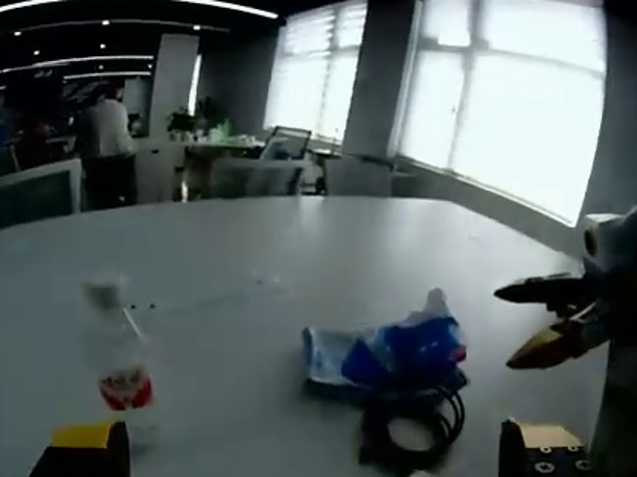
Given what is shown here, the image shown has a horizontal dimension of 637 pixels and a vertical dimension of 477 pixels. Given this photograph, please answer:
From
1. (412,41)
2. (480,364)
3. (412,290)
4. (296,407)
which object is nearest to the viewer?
(296,407)

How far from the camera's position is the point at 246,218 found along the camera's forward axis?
0.875m

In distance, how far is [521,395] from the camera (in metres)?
0.357

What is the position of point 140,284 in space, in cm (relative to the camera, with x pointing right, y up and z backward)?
(-32.3, -7.5, -52.2)

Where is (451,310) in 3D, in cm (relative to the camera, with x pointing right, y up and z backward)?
(24.7, -12.9, -55.5)

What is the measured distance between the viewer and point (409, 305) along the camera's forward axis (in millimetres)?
554

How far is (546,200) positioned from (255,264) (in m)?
2.110

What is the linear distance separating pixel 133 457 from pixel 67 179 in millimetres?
945

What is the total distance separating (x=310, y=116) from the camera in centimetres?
384.8

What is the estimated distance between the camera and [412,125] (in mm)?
2762

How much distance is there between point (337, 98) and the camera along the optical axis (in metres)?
3.451

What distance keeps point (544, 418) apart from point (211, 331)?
0.497 metres

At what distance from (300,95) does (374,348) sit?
160.16 inches

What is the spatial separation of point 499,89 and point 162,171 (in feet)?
9.748

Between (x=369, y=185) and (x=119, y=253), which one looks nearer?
(x=119, y=253)

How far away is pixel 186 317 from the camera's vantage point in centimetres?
45.5

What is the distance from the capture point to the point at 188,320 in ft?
1.478

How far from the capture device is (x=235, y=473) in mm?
243

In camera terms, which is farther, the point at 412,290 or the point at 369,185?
the point at 369,185

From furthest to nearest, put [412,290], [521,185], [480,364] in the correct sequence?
1. [521,185]
2. [412,290]
3. [480,364]

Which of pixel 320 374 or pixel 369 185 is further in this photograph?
pixel 369 185

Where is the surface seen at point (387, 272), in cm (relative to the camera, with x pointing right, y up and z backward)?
(14.6, -7.0, -67.1)

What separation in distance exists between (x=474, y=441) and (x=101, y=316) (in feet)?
1.308
